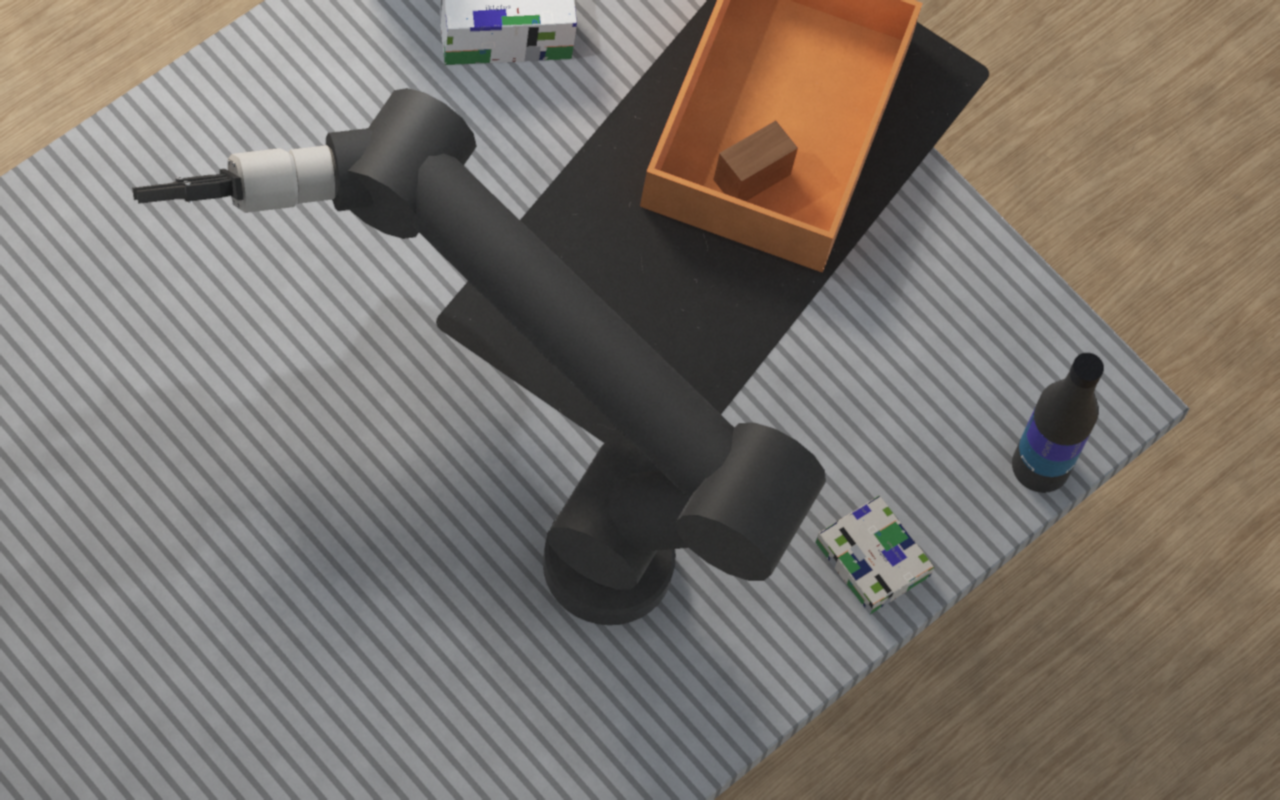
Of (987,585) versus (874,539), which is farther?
(987,585)

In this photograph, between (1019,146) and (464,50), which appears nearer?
(464,50)

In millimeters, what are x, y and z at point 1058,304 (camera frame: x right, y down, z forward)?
(431, -98, 3647)

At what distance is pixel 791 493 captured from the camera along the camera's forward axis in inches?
124.20

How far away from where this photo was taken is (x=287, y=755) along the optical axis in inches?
132.40

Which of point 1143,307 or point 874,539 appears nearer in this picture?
point 874,539

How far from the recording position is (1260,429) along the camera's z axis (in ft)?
14.342

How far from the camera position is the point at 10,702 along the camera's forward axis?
3.360 metres

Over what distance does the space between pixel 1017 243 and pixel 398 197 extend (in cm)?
70.9

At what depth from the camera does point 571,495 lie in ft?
11.004

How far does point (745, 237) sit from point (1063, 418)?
412 mm

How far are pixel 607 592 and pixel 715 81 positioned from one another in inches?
23.89

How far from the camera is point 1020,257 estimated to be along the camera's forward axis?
144.34 inches

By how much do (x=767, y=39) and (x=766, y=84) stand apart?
2.17 inches

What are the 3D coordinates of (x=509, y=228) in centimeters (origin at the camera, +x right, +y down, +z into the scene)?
(-12.2, -16.0, 330.4)

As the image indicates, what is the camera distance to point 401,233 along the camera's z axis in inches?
133.31

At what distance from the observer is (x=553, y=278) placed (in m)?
3.272
